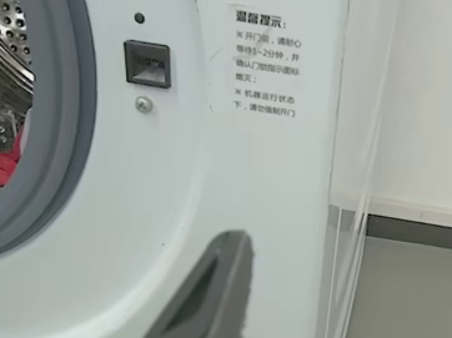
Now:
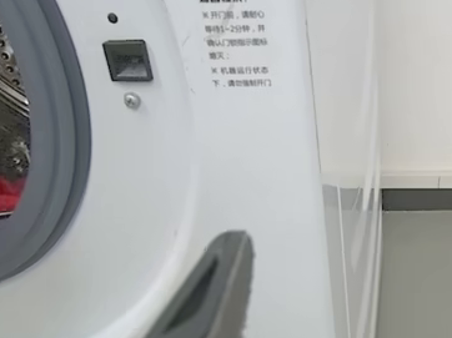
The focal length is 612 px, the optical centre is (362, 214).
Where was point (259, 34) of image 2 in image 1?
[292, 63]
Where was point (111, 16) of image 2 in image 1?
[139, 16]
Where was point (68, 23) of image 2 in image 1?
[90, 12]
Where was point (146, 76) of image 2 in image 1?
[164, 83]
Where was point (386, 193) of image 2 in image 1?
[371, 219]
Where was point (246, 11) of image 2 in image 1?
[283, 38]
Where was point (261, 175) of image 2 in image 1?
[266, 203]
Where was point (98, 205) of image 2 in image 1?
[87, 203]
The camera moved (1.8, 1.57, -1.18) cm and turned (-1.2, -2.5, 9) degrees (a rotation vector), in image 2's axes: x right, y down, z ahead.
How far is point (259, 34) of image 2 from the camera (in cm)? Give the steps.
Match in image 1: (292, 63)
Lens distortion: small
Without the rotation = (292, 63) rotated by (1.2, 2.5, -9) degrees = (295, 61)
Disparity in x = 295 - 259 = 36 px
Pixels from centre = 295 - 362 = -67 px
Depth = (focal length * move right - pixels from centre * move ahead) / disparity = (612 * 1.8 - (-67) * (-1.18)) / 36 = (1101.6 - 79.06) / 36 = 1022.54 / 36 = 28.4 cm
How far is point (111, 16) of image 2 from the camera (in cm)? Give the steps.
Match in image 1: (139, 16)
Lens distortion: small
Without the rotation = (139, 16) rotated by (1.2, 2.5, -9) degrees = (139, 40)
Disparity in x = 139 - 111 = 28 px
Pixels from centre = 139 - 362 = -223 px
Depth = (focal length * move right - pixels from centre * move ahead) / disparity = (612 * 1.8 - (-223) * (-1.18)) / 28 = (1101.6 - 263.14) / 28 = 838.46 / 28 = 29.9 cm
